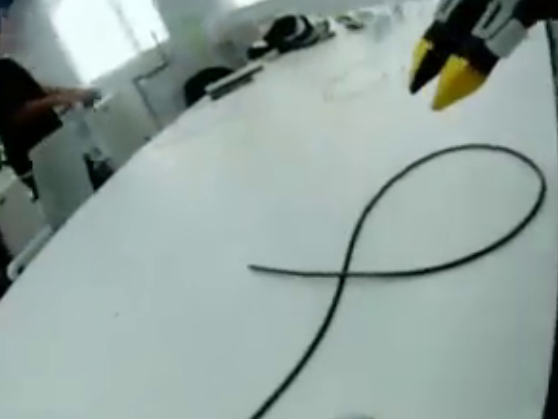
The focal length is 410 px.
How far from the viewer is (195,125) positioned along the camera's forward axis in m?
1.206

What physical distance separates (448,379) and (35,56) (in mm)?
5157

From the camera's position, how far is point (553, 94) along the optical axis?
1.954 ft

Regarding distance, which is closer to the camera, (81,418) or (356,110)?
(81,418)

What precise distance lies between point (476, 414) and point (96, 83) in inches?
170.76

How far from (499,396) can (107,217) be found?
91.8 centimetres

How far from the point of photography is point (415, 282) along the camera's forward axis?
0.409 metres

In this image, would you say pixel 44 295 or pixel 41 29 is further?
pixel 41 29

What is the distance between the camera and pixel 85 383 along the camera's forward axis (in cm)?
49.9

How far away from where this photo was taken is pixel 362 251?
1.583 feet

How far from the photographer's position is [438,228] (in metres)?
0.457

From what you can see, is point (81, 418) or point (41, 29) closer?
point (81, 418)

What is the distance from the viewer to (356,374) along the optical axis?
1.150ft

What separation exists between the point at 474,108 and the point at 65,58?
4.355m

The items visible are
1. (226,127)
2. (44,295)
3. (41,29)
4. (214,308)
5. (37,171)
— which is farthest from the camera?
(41,29)

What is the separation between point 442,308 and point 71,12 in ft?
14.020

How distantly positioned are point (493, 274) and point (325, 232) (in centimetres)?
23.4

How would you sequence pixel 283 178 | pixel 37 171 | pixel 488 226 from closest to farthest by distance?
pixel 488 226 → pixel 283 178 → pixel 37 171

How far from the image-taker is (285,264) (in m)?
0.521

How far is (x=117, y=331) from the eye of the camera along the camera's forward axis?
0.562 m

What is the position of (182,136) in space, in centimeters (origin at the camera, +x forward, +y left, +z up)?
(117.2, 28.9, 21.7)

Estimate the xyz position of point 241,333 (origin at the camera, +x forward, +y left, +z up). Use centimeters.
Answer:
(45.5, 4.6, -14.3)

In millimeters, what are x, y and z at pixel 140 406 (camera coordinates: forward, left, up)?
(426, 175, -228)
